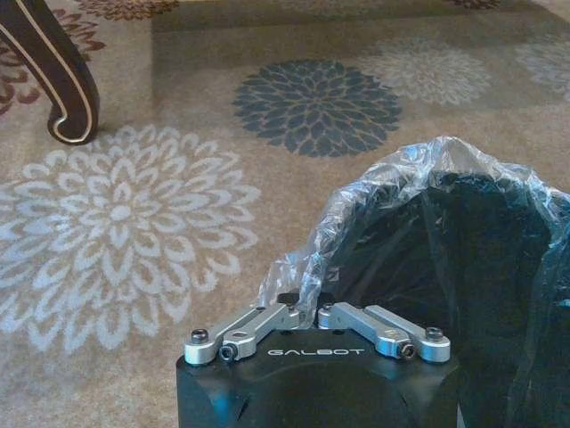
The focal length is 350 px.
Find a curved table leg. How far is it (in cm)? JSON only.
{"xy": [30, 28], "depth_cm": 50.6}
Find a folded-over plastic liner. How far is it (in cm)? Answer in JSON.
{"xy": [448, 236], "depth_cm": 22.8}
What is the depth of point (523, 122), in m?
0.78
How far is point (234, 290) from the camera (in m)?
0.50
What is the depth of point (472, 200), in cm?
22.0
